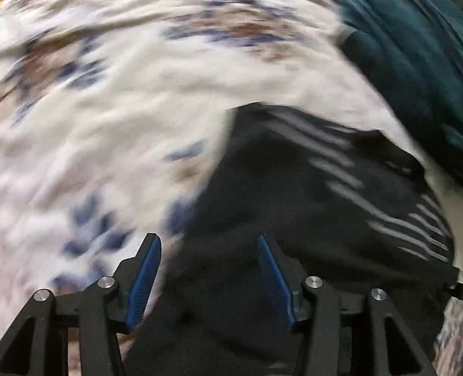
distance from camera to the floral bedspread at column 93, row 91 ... 21 cm
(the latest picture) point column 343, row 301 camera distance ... 7 cm
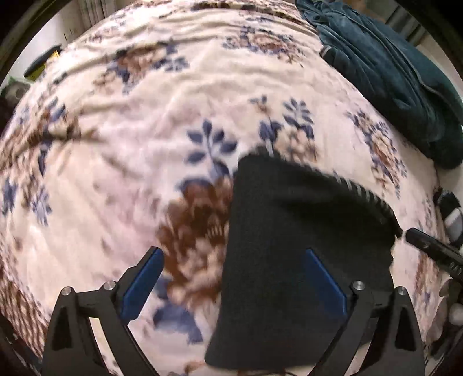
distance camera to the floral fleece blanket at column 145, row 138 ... 20 cm
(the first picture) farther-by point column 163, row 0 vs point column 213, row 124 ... 4 cm
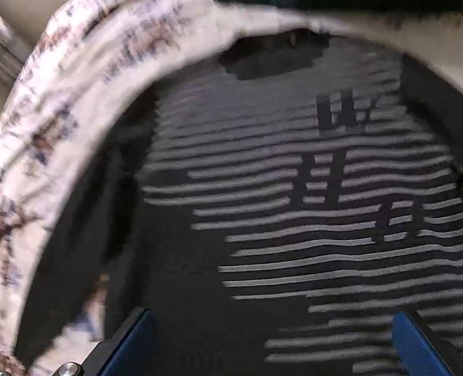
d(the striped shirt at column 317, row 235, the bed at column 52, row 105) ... 68 cm
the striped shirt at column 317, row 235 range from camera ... 32 cm
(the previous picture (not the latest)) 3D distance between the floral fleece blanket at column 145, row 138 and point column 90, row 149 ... 9 cm
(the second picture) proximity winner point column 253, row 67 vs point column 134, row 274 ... Point column 134, row 274
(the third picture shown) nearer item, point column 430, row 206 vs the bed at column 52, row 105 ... Point column 430, row 206
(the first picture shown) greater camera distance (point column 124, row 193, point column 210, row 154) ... Point column 210, row 154
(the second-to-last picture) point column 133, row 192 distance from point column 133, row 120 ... 11 cm
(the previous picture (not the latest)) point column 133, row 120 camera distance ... 20 cm
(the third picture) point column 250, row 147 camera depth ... 40 cm
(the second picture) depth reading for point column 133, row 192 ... 18 cm
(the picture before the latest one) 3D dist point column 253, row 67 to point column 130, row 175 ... 29 cm
